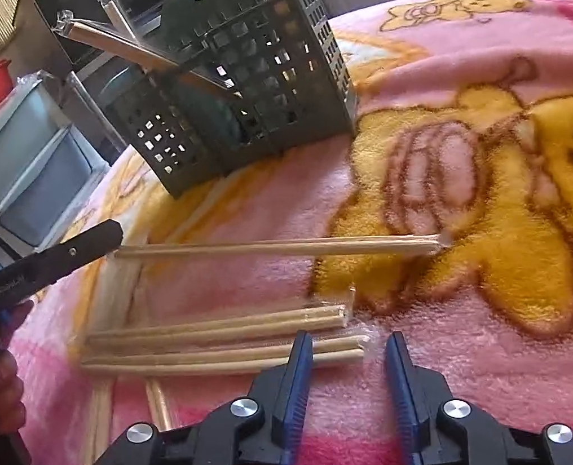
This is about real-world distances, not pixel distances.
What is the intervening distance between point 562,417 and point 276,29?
0.228 m

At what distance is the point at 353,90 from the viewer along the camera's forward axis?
0.255m

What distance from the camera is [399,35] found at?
0.335 m

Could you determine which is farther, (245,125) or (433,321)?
(245,125)

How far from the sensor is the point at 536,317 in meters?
0.092

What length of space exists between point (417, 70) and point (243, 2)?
0.483 feet

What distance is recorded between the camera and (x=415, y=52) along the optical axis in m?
0.279

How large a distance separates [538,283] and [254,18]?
20.0 cm

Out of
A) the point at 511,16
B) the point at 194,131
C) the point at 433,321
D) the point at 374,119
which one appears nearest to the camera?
the point at 433,321

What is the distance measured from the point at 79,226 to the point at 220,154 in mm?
318

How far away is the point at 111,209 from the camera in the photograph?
39.7 centimetres

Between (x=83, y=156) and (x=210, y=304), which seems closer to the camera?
(x=210, y=304)

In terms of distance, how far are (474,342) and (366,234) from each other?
0.073 m

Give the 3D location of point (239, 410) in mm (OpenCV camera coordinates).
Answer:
(-13, 43, 77)

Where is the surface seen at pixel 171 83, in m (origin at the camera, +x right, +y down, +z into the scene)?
(-0.084, -0.104, 0.218)

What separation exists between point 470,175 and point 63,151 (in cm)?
92.3

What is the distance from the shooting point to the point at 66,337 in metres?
0.258

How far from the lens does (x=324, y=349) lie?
0.126 m

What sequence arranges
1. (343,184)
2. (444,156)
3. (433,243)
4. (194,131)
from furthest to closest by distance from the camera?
1. (194,131)
2. (343,184)
3. (444,156)
4. (433,243)

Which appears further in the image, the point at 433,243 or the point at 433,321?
the point at 433,243

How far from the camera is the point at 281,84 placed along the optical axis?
0.689 ft

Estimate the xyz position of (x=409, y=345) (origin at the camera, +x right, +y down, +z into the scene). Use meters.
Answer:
(0.042, 0.040, 0.111)

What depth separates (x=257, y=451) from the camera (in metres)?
0.067
